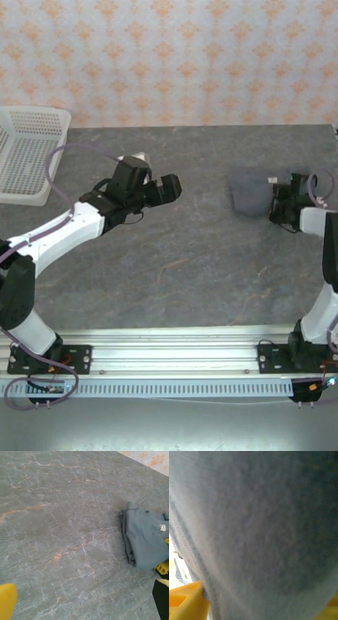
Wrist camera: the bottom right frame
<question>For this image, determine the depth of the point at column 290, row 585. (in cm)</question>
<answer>about 6 cm</answer>
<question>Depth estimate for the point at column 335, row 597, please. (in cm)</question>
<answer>about 7 cm</answer>
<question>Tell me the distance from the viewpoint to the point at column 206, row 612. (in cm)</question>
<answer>about 8 cm</answer>
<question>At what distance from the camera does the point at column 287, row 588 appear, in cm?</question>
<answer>about 6 cm</answer>
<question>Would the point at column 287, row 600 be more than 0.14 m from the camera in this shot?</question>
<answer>no</answer>
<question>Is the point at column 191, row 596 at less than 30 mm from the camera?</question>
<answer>no</answer>
